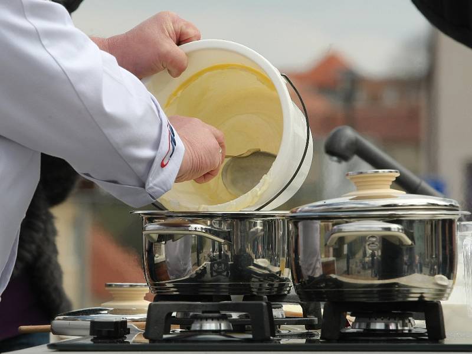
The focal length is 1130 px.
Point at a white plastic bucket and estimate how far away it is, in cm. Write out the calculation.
Pixel: (289, 141)
Opposite edges: (200, 41), (281, 203)
Apparent size = √((281 - 200)² + (203 - 41)²) = 181 px
Actual size ≈ 29.4 cm
Depth = focal length × actual size / apparent size = 1130 × 29.4 / 181 = 183.5 cm
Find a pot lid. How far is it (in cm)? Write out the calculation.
Pixel: (377, 197)
Opposite edges: (291, 211), (455, 200)
Apparent size = √((455 - 291)² + (211 - 200)²) = 164 px
Actual size ≈ 22.5 cm
Depth = focal length × actual size / apparent size = 1130 × 22.5 / 164 = 155.0 cm
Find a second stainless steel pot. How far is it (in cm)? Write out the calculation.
Pixel: (374, 245)
Opposite edges: (289, 251), (455, 239)
Apparent size = √((455 - 289)² + (251 - 239)²) = 166 px
Actual size ≈ 22.6 cm
Depth = focal length × actual size / apparent size = 1130 × 22.6 / 166 = 153.8 cm
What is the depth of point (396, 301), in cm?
153.8
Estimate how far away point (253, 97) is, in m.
1.989
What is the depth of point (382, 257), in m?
1.525
